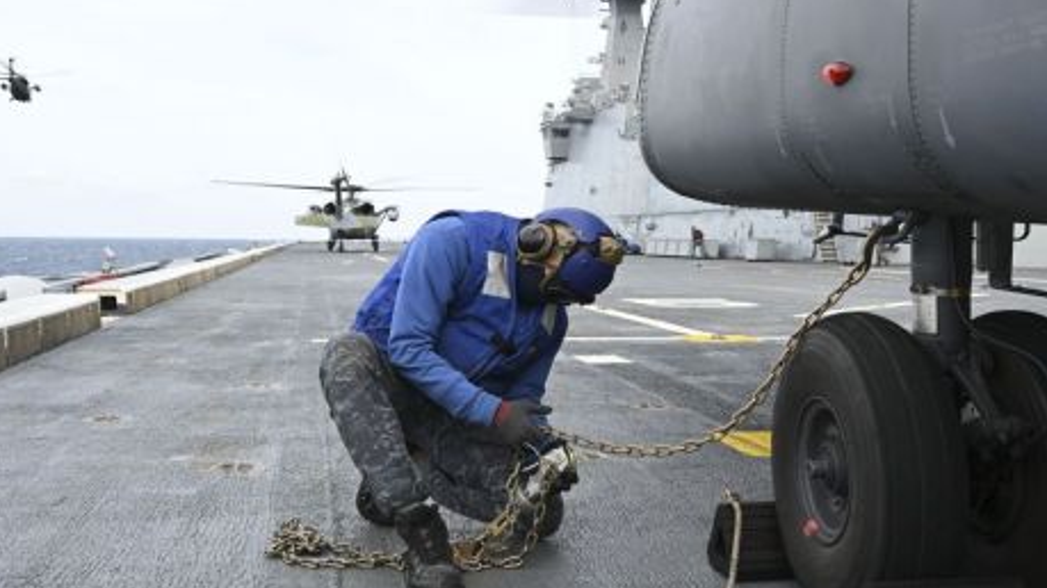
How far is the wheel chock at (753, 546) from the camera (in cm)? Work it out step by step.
Edge pixels: (706, 554), (786, 555)
Actual span ≈ 27.2 cm
Span in the image = √((786 - 706)² + (555 - 554)²) = 80 px
Focal length ≈ 1060 px
Distance = focal length · actual span / span in the image = 1060 · 27.2 / 80 = 360.4 cm
